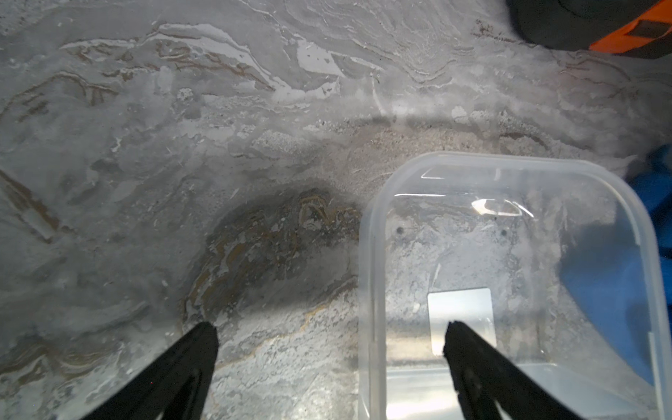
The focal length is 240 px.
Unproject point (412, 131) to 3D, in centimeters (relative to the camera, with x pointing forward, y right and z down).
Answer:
(16.8, 5.3, -5.2)

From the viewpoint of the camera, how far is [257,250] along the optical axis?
14.7 cm

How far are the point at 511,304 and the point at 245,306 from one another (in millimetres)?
172

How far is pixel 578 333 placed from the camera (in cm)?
17.1

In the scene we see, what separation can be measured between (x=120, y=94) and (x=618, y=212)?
1.157 ft

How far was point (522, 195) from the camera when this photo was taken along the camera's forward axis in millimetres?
175

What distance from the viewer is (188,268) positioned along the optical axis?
14.1 centimetres

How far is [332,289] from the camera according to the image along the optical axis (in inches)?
5.94

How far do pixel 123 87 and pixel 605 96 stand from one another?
1.151 feet

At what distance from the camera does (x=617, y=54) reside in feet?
0.658

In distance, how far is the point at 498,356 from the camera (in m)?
0.075

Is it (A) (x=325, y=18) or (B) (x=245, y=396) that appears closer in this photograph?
(B) (x=245, y=396)

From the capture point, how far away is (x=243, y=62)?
6.16 inches

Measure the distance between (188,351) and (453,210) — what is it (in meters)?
0.161

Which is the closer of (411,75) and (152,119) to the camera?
(152,119)

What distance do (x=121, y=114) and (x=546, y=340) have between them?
30.4 cm

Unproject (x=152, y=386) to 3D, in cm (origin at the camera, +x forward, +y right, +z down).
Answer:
(6.6, -4.9, 4.4)

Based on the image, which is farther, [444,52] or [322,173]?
[444,52]

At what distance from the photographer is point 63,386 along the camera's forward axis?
0.419ft

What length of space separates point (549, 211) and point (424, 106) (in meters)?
0.115

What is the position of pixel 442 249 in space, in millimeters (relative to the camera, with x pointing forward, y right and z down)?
(163, 71, 24)
